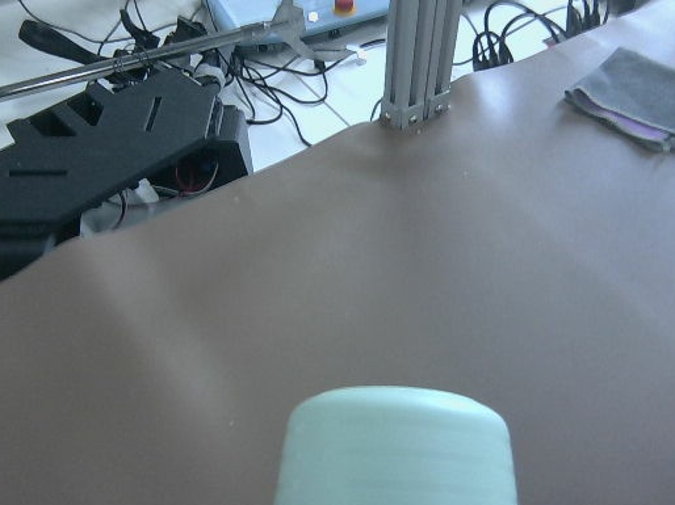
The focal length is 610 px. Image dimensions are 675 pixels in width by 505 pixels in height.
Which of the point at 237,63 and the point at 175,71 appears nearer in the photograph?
the point at 175,71

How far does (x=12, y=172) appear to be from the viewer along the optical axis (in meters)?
0.732

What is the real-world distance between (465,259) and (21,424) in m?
0.435

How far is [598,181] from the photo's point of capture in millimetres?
705

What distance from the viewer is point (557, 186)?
2.299ft

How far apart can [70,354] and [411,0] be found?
16.73 inches

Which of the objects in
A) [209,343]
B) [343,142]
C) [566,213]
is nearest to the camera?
[209,343]

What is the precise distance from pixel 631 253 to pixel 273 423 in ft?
1.349

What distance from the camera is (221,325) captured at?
22.51 inches

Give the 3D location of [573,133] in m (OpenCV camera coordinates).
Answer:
(0.299, -0.151, 0.771)

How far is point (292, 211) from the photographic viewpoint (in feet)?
2.226

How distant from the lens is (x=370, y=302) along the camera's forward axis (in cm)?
59.4

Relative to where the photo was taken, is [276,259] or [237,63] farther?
[237,63]

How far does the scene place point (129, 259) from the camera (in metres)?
0.621

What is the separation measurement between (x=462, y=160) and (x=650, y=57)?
324 millimetres

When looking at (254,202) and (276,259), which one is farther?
(254,202)

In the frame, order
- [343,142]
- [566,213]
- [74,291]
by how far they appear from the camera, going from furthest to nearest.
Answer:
[343,142]
[566,213]
[74,291]

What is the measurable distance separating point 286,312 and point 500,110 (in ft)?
1.240

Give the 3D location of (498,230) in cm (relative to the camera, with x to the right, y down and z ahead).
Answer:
(17.7, -2.5, 66.9)

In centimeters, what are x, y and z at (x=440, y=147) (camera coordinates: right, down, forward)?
(12.7, -12.9, 75.1)

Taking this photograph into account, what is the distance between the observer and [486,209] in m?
0.690

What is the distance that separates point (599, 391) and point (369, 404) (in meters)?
0.437

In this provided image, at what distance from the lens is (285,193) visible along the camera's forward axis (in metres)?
0.694
